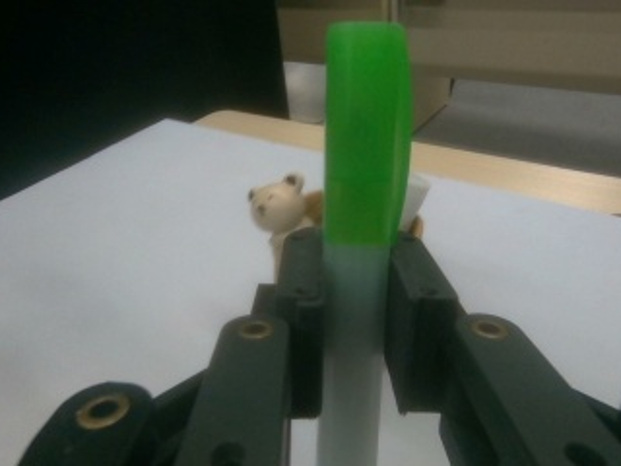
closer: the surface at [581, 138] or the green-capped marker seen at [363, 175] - the green-capped marker seen at [363, 175]
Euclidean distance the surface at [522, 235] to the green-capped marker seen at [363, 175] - 28.3 centimeters
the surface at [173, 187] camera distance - 42.7 centimeters
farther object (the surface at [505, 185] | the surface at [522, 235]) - the surface at [505, 185]
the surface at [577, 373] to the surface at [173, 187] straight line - 36.7 centimeters
